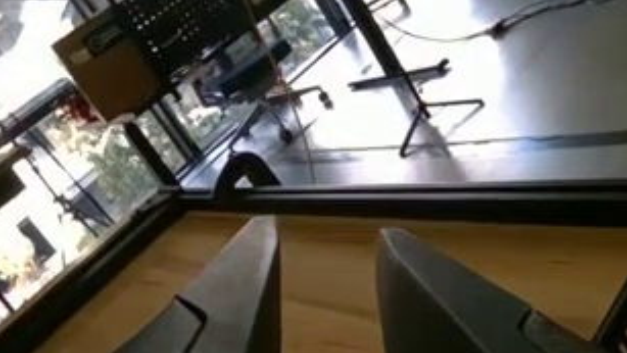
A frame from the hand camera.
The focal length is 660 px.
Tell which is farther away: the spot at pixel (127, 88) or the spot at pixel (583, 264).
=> the spot at pixel (127, 88)
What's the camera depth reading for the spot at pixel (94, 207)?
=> roughly 3.50 m
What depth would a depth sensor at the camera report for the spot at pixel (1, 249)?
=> roughly 3.24 m
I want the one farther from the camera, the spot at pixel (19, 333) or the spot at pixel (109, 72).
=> the spot at pixel (109, 72)
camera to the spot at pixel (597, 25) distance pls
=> roughly 2.78 m
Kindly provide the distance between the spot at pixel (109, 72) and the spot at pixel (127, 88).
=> roughly 0.09 m
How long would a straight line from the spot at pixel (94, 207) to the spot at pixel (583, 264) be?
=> roughly 3.40 m
